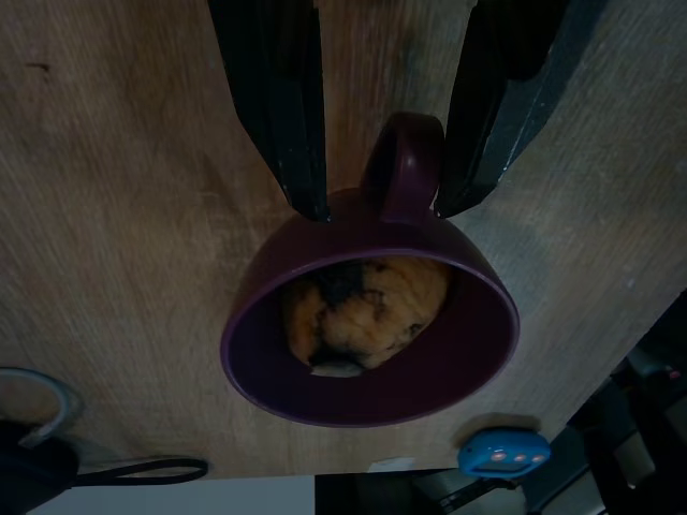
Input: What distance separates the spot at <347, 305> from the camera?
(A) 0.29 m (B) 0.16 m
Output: B
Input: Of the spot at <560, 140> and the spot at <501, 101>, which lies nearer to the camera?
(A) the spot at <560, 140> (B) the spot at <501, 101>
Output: B
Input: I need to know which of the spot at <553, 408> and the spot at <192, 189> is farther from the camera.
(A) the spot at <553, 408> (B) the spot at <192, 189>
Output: A
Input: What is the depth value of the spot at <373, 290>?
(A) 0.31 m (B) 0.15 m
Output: B
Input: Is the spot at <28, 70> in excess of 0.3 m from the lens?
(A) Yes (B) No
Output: B
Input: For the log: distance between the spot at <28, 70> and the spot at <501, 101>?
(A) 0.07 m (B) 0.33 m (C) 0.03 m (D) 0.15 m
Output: D
